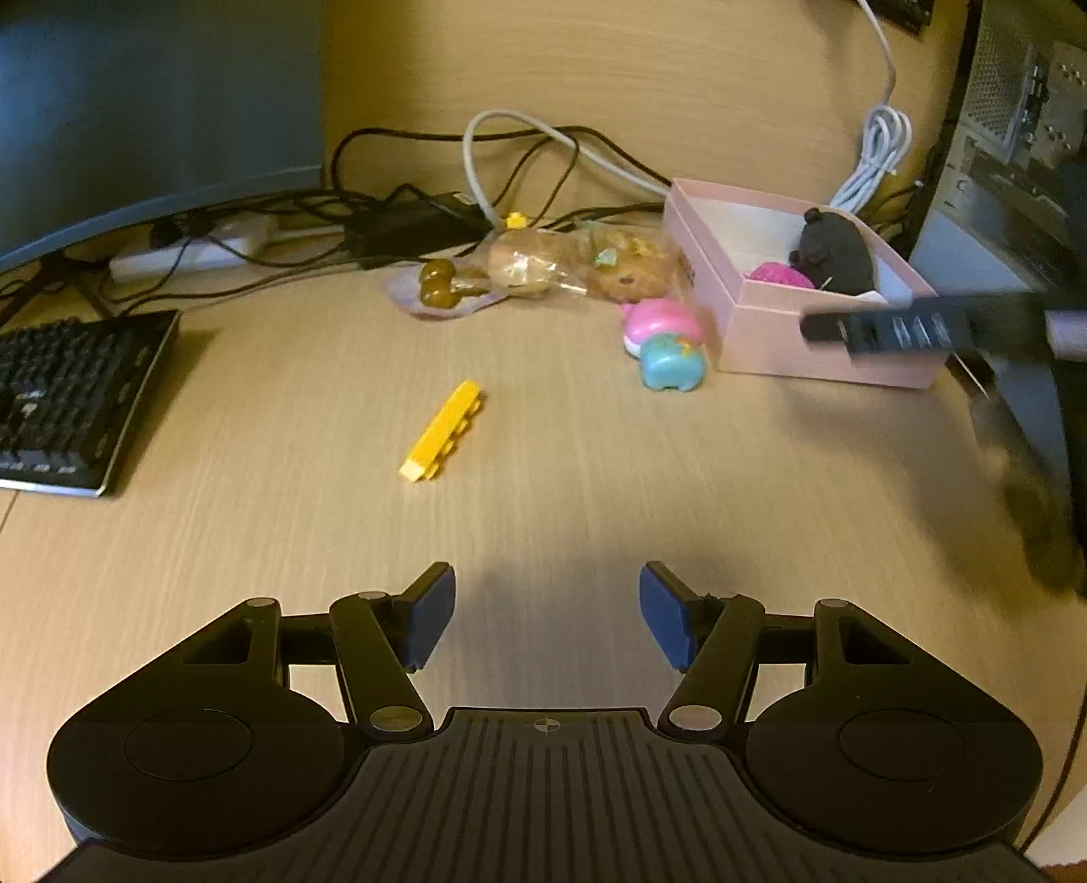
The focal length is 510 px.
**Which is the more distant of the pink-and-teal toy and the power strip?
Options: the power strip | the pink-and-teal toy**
the power strip

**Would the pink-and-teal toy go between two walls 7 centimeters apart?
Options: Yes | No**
Yes

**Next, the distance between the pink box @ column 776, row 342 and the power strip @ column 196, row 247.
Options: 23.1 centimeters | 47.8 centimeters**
47.8 centimeters

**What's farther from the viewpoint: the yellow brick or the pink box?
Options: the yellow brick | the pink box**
the pink box

